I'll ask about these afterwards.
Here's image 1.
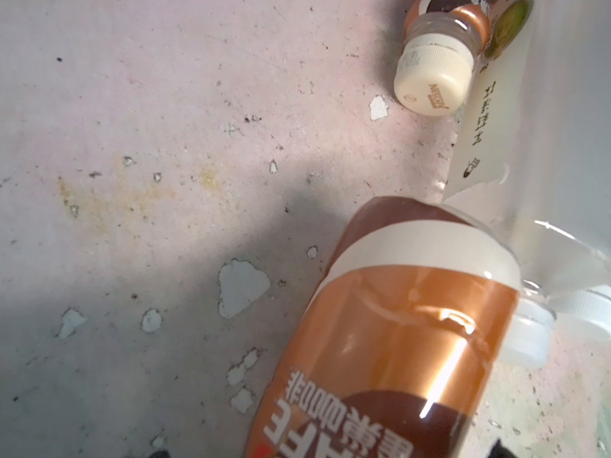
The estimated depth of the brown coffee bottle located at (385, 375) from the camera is 90 millimetres.
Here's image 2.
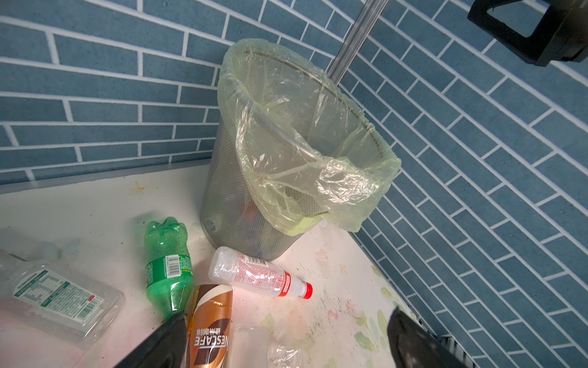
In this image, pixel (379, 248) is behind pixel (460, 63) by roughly 226 millimetres.
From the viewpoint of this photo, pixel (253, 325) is 365 millimetres away.
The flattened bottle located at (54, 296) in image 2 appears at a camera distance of 228 millimetres.
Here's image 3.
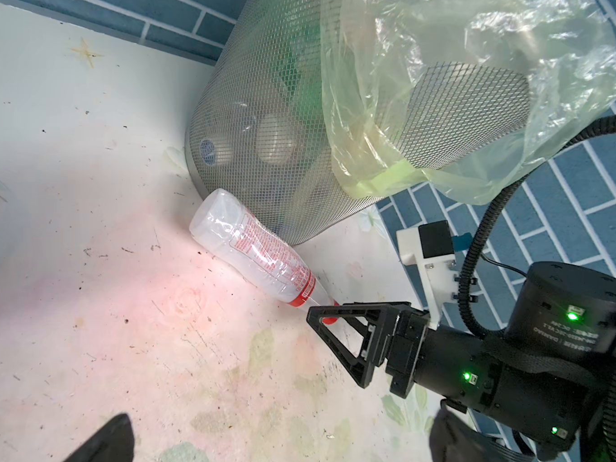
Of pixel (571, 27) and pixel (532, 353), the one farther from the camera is pixel (532, 353).
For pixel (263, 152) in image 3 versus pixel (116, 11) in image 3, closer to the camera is pixel (263, 152) in image 3.
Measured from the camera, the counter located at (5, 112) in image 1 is 132 millimetres away.
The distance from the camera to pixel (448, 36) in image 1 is 158 millimetres.
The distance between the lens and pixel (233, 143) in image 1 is 153 millimetres.
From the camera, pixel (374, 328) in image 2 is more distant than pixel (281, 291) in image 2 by 94 millimetres.
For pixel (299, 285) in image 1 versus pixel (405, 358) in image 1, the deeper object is pixel (299, 285) in image 1.
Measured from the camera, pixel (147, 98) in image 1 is 147 millimetres away.
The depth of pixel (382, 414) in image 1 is 87 millimetres.
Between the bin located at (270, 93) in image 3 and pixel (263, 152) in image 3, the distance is 48 millimetres.
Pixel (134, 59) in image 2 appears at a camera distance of 311 millimetres.
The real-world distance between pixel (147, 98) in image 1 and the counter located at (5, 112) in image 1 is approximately 43 millimetres.
